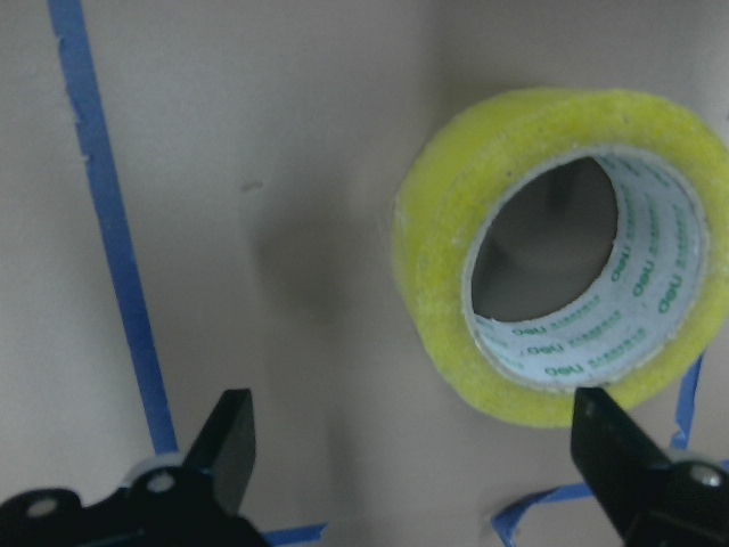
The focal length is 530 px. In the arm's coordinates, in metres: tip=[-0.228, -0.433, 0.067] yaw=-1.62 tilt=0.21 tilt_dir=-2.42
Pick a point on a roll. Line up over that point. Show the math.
Roll: at (649, 313)
Going straight down, the gripper lands at: (384, 317)
Offset right in the picture ~ 0.092 m
Offset up in the picture ~ 0.010 m
Picture right, in the arm's axes = (cos(yaw), sin(yaw)) = (cos(-1.62), sin(-1.62)) = (-0.049, -0.999)
Picture up, in the arm's axes = (-sin(yaw), cos(yaw)) = (0.999, -0.049)
Move = offset right * picture right + offset up * picture up = 0.092 * (-0.049, -0.999) + 0.010 * (0.999, -0.049) = (0.005, -0.092) m
Target = tip + move = (-0.228, -0.433) + (0.005, -0.092) = (-0.223, -0.525) m
Length of the move = sqrt(0.005**2 + (-0.092)**2) = 0.092 m
Lined up before moving (within 0.02 m)? 0.092 >= 0.02, so no
